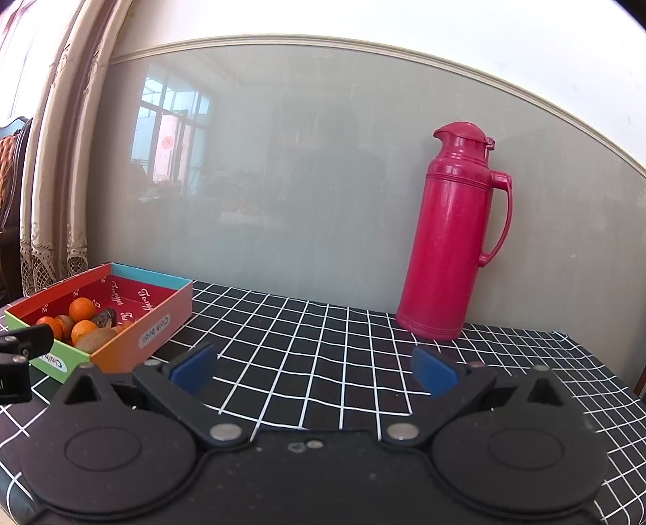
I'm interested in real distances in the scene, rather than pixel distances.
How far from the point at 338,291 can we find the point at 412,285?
0.524ft

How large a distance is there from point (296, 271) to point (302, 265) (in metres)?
0.019

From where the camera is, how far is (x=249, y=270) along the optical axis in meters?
0.630

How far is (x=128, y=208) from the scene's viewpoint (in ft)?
2.053

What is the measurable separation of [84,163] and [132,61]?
1.001 ft

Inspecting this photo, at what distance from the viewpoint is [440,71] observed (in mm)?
491

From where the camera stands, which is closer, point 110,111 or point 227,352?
point 227,352

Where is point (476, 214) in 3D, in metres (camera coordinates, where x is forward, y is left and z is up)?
(0.448, -0.270, 0.101)

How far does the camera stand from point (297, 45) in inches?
19.94

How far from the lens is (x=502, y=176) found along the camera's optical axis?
422 mm

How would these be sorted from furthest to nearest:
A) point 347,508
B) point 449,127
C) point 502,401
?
point 449,127 > point 502,401 > point 347,508

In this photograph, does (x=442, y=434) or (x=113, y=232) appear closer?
(x=442, y=434)

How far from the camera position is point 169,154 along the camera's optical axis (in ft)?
1.925

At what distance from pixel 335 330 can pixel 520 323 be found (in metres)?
0.477

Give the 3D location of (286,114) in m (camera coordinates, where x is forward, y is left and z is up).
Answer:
(0.548, 0.060, 0.326)

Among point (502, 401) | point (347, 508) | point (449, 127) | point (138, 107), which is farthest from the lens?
point (138, 107)

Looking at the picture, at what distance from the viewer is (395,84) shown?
0.511 meters

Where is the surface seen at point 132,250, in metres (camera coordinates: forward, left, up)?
(0.649, 0.459, 0.059)

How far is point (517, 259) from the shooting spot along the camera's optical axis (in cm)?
56.7

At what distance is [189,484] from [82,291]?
462mm

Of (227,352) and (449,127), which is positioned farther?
(449,127)

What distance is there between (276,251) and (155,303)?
0.271 metres

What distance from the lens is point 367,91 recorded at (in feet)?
1.712
